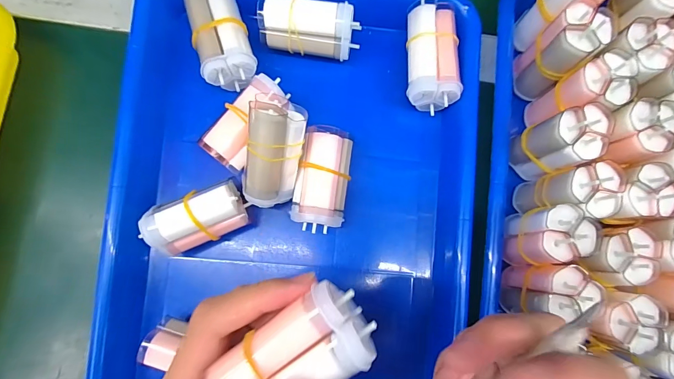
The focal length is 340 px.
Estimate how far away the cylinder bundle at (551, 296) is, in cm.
21.9
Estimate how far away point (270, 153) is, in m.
0.21
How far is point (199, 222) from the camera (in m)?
0.22
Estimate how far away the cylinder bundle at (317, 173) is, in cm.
23.7
